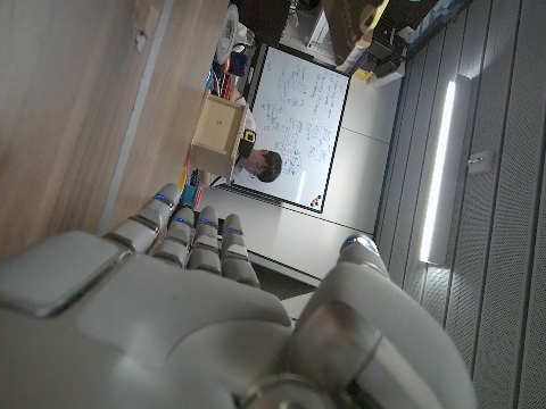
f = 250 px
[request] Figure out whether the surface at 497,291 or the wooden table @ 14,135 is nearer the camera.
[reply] the wooden table @ 14,135
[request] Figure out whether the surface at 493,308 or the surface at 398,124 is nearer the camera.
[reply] the surface at 493,308
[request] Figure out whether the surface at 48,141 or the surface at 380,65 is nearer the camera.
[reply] the surface at 48,141
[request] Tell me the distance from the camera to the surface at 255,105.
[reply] 2.06m
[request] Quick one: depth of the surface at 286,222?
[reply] 2.25m
